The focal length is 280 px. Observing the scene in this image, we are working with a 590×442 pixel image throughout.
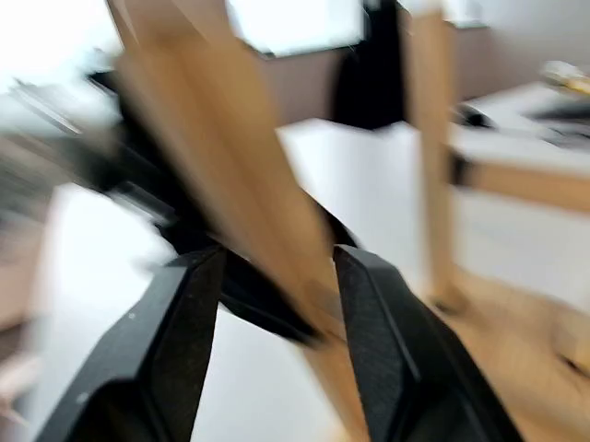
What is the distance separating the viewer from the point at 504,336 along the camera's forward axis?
0.748ft

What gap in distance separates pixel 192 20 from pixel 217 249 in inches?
2.44

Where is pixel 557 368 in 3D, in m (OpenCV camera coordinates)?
(0.195, 0.096, 0.201)

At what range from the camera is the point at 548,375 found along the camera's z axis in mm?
199

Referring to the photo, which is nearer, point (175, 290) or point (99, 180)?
point (175, 290)

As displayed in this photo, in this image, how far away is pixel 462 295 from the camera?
26.8 cm

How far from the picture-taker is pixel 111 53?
0.226 ft

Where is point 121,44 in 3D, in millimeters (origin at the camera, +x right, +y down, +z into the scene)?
(-40, -45, 66)

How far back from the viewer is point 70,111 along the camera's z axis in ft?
0.459

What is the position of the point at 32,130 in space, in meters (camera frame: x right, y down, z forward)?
(-0.127, -0.053, 0.136)

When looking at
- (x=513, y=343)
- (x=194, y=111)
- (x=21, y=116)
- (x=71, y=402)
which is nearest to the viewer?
(x=71, y=402)

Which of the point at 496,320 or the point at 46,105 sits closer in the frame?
the point at 46,105

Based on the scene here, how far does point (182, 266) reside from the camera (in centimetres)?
7.7

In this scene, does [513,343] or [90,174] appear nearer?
[90,174]

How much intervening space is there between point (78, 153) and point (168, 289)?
123 millimetres

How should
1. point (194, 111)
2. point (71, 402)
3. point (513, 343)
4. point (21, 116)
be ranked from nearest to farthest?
1. point (71, 402)
2. point (194, 111)
3. point (21, 116)
4. point (513, 343)

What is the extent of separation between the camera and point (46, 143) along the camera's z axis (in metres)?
0.139

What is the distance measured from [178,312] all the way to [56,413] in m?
0.027

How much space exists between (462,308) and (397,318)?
241mm

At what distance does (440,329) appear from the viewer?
60mm

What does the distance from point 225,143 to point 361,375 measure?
2.86 inches

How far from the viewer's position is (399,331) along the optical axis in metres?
0.059

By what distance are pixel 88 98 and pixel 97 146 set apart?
0.024 metres
